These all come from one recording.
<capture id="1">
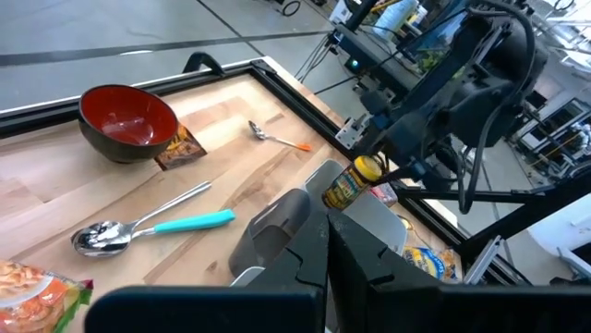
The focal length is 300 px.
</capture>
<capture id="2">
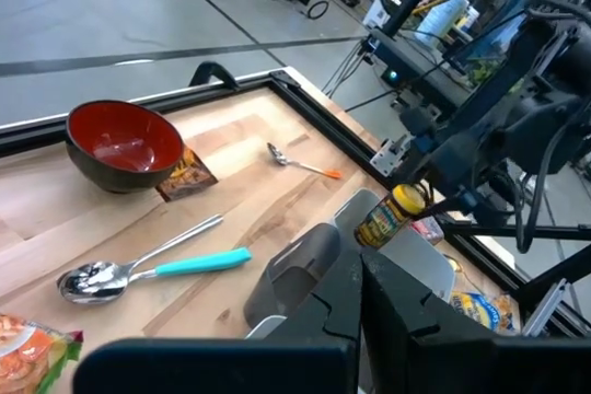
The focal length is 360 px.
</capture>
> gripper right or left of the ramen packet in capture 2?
right
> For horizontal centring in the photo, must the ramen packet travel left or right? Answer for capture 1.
right
